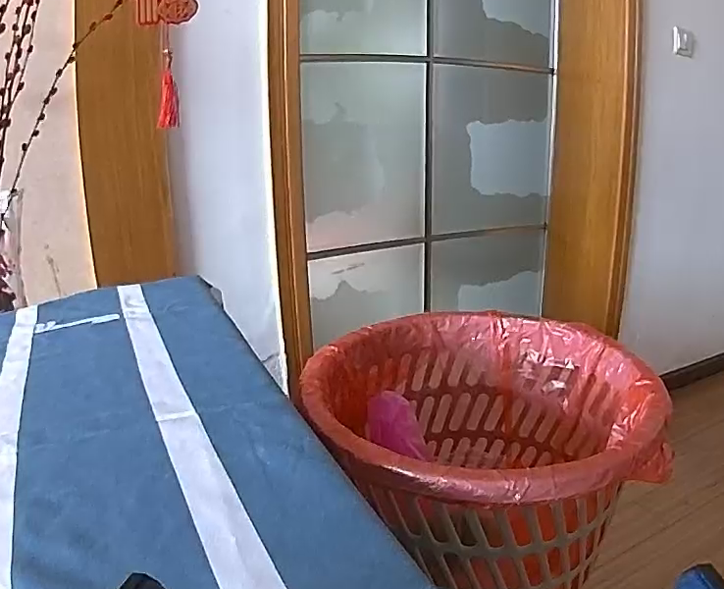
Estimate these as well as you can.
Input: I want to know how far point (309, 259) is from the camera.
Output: Close to 1564 mm.
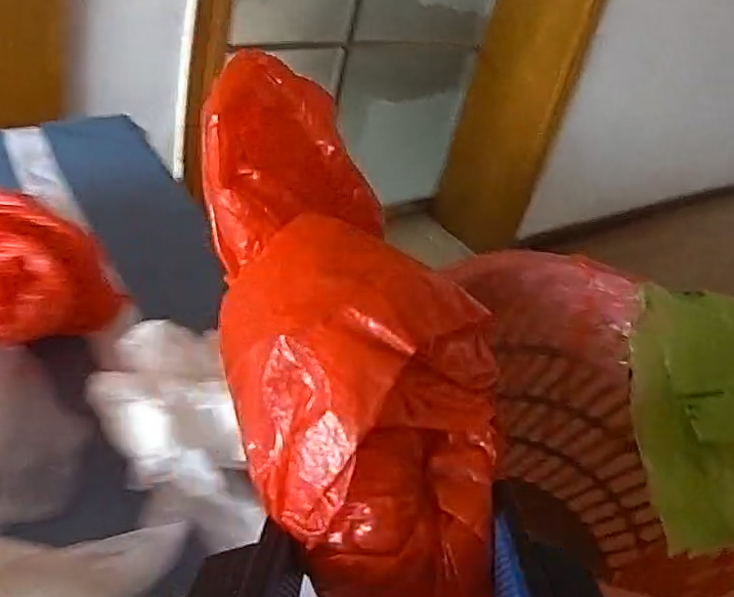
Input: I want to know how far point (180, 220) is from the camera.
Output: Close to 367 mm.
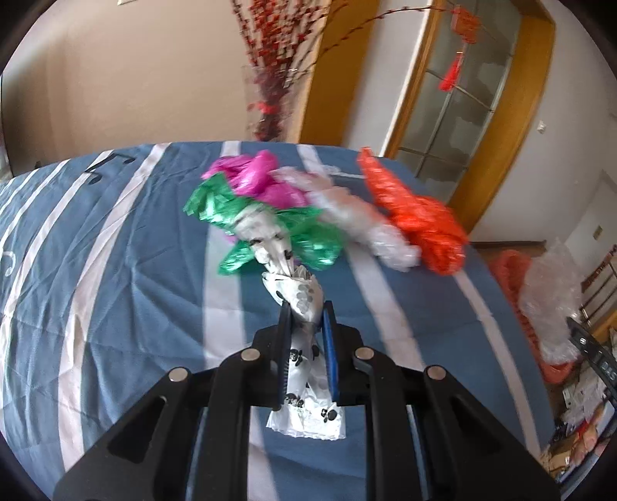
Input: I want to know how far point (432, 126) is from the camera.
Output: Close to 1099 mm.
